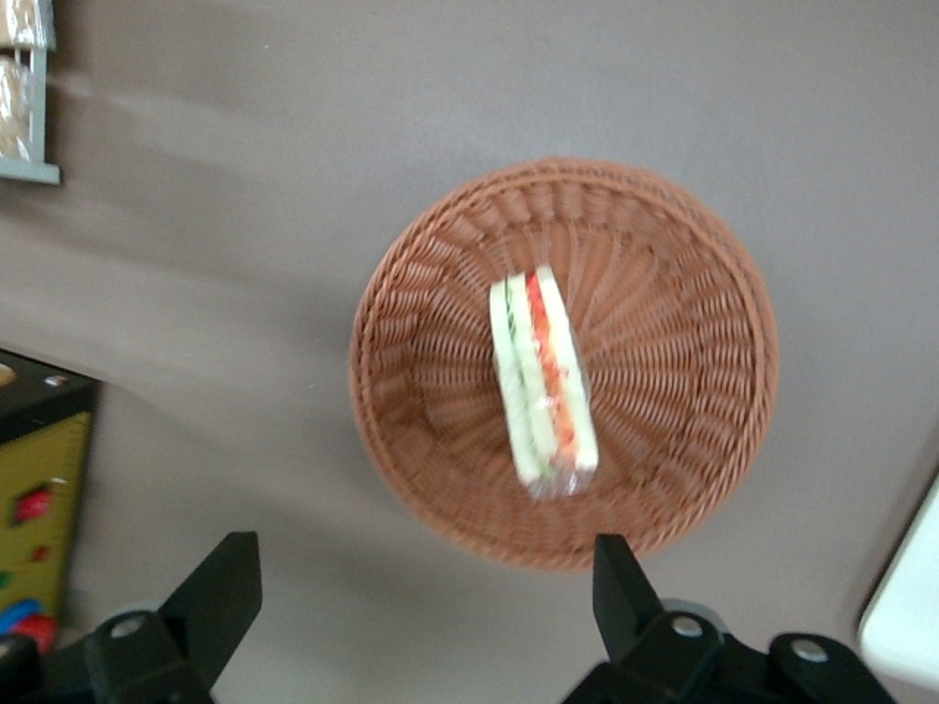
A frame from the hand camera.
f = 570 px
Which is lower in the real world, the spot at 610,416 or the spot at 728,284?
spot at 610,416
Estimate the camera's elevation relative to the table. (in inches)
17.3
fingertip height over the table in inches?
11.5
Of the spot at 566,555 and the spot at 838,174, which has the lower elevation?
spot at 838,174
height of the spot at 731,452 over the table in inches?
2.2
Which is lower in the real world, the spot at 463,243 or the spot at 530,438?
spot at 463,243
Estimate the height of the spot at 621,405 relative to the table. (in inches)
0.7
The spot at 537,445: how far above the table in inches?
5.0
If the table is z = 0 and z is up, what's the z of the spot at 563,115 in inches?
0.0
